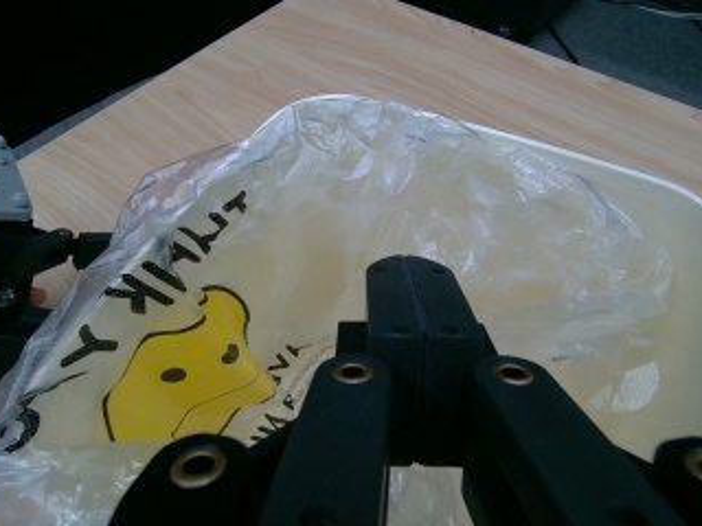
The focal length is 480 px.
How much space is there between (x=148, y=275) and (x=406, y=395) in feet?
0.303

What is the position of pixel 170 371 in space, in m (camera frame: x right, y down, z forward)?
(-0.059, 0.036, 0.157)

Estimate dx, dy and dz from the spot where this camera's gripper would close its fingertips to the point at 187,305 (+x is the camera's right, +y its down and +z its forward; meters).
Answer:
(-0.064, 0.007, 0.040)

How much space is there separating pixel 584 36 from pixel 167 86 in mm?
1552

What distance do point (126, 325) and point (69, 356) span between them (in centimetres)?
1.8

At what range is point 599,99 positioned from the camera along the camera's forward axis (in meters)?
0.380

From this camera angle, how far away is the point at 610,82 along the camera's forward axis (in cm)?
39.2

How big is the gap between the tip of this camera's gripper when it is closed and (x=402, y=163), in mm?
75

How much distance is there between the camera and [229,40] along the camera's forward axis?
474 mm

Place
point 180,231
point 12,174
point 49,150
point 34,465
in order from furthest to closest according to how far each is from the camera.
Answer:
point 49,150 > point 12,174 > point 180,231 > point 34,465

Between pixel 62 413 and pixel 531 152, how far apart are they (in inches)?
6.20

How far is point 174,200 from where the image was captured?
5.84 inches

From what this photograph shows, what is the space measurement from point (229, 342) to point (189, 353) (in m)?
0.014

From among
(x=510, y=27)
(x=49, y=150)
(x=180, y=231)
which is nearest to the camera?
(x=180, y=231)

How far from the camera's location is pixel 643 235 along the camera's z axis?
0.485 feet

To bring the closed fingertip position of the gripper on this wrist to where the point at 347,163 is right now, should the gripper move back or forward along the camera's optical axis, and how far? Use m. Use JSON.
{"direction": "forward", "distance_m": 0.064}

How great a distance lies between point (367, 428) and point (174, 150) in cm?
37.1

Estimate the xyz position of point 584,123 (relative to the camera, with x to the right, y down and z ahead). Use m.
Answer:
(0.182, -0.109, 0.365)

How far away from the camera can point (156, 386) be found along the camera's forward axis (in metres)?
0.156

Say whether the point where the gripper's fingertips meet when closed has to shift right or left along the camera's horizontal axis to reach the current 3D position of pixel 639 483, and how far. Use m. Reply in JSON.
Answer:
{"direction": "right", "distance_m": 0.019}

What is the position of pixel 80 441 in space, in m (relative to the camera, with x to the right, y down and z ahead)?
(-0.074, 0.049, 0.131)

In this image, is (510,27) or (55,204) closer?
(55,204)

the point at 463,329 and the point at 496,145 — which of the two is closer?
the point at 463,329

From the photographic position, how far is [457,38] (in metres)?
0.445

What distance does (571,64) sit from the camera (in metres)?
0.409

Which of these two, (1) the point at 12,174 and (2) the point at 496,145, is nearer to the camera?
(2) the point at 496,145

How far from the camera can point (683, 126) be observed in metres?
0.355
